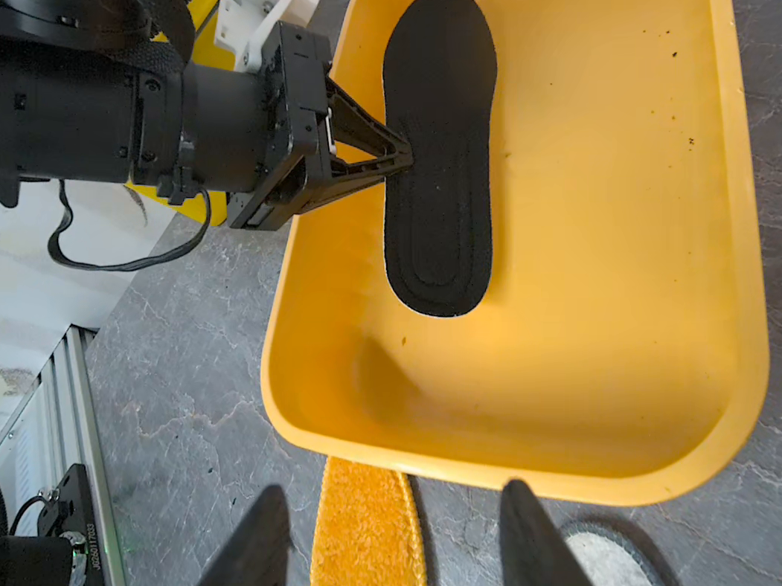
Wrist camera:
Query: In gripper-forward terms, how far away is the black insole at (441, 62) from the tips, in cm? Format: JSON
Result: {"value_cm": 32.0}
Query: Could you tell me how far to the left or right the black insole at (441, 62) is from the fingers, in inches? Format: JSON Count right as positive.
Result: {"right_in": 1.5}
